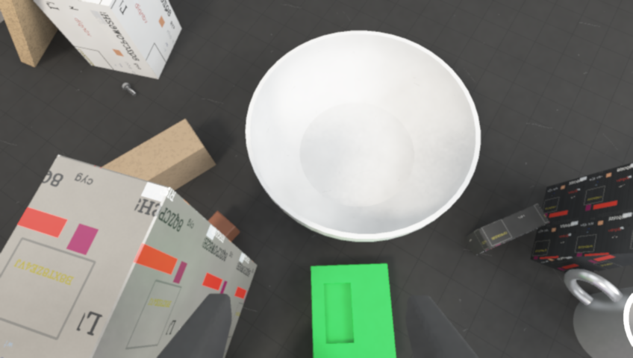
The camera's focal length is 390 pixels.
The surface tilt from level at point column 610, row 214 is 74°.
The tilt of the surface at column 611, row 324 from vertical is 1°.
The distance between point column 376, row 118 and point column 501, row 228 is 0.188 meters.
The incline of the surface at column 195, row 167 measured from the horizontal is 90°.
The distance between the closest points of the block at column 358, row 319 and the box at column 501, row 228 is 0.096 meters.
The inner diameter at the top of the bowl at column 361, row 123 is 0.230 meters.
